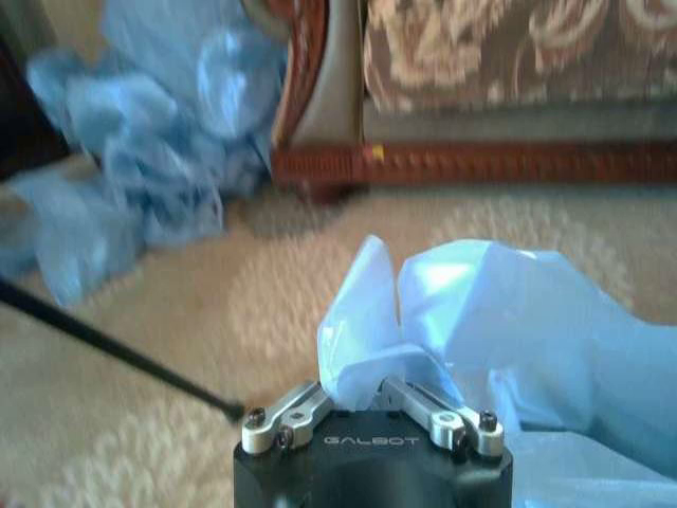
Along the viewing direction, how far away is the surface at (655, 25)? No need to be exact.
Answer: The surface at (655, 25) sits about 65 cm away.
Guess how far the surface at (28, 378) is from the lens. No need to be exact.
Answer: 76 cm.
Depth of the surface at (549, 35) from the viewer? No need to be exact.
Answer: Roughly 68 cm.
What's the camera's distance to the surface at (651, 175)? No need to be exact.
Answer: Depth: 82 cm.
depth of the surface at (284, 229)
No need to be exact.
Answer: Roughly 102 cm from the viewpoint.
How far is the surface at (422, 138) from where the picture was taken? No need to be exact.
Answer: That's 90 cm.
